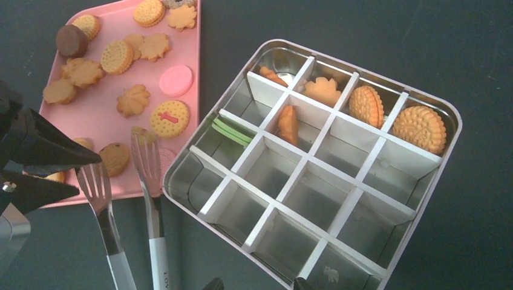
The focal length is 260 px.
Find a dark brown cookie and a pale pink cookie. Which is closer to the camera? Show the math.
Dark brown cookie: pixel (72, 42), depth: about 36.3 cm
Pale pink cookie: pixel (175, 83), depth: about 31.9 cm
Depths: 31.9 < 36.3
Closer to the camera: pale pink cookie
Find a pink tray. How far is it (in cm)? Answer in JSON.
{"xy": [86, 119], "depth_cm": 33.3}
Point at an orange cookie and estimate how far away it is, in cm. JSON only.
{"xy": [419, 127], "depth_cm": 20.5}
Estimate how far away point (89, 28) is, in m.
0.384
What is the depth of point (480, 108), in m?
0.245
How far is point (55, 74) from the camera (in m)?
0.364
